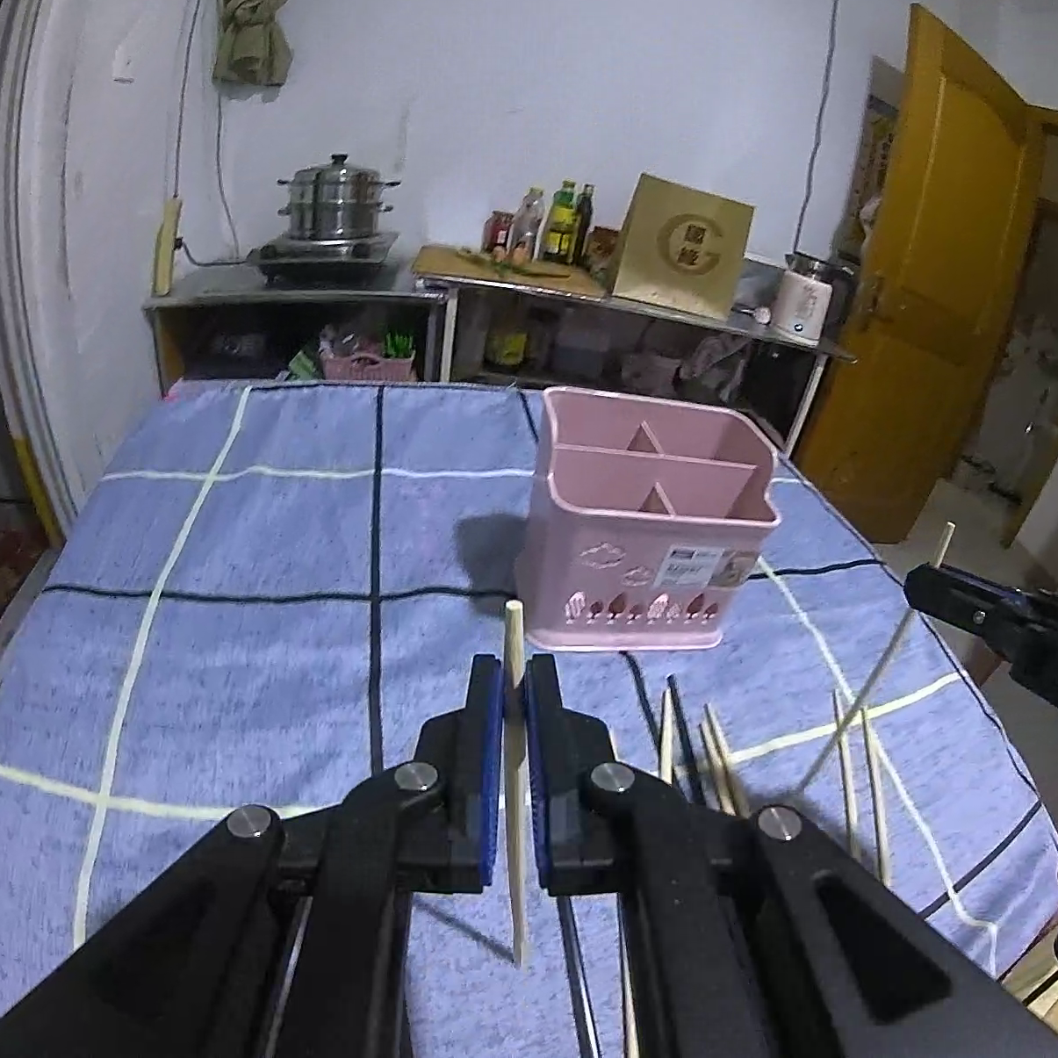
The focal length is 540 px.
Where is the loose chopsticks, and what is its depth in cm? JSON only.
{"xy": [712, 754], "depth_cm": 28.9}
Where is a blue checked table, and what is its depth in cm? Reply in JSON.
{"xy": [262, 533], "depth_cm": 38.4}
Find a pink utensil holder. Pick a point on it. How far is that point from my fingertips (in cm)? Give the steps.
Where the fingertips would meet: at (516, 671), depth ≈ 13.1 cm
Pink utensil holder: at (647, 524), depth ≈ 29.1 cm
Ahead = object depth − fingertip depth = 29.1 − 13.1 = 16.0 cm
Right of the fingertips ≈ 7.2 cm
Down from the fingertips ≈ -3.8 cm
Distance = √(ahead² + right² + down²) = √(16.0² + 7.2² + (-3.8)²) = 18.0 cm
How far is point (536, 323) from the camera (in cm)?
148.2
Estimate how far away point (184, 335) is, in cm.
114.1
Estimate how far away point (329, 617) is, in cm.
33.2
